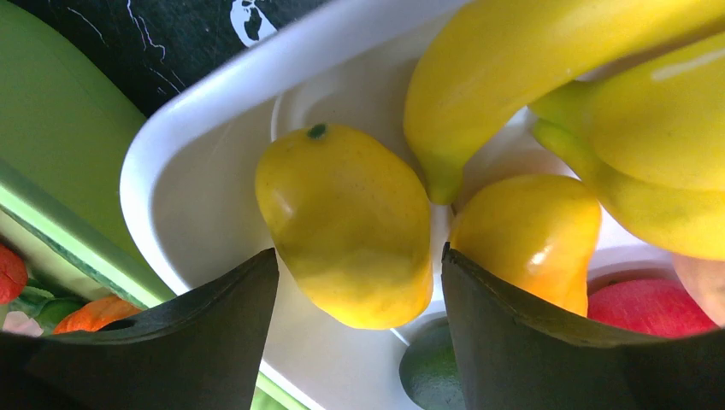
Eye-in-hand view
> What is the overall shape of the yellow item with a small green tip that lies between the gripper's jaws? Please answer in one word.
Oval
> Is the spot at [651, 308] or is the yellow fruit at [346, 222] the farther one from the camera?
The spot at [651, 308].
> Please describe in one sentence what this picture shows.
The picture shows a dark gripper reaching over a white container that holds an assortment of items resembling fruit, most of them yellow.
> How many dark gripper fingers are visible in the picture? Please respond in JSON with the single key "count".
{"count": 2}
